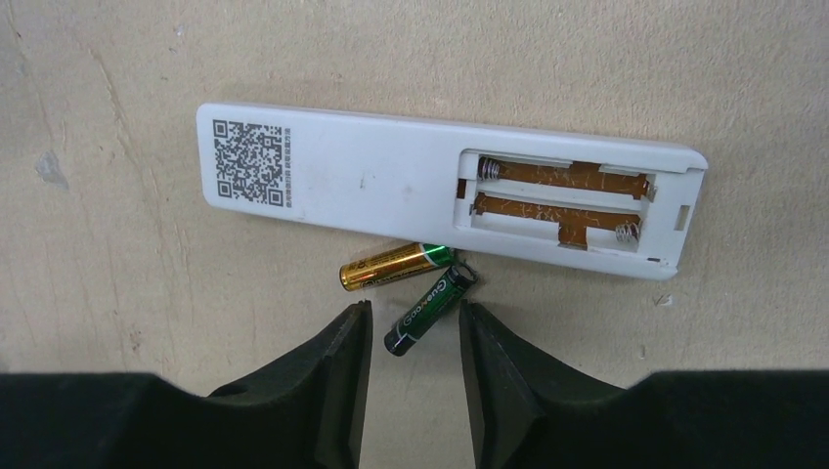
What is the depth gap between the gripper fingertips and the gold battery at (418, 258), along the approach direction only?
12 millimeters
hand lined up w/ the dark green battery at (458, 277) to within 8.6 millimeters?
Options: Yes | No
No
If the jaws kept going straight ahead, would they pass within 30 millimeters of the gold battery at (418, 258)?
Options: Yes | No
Yes
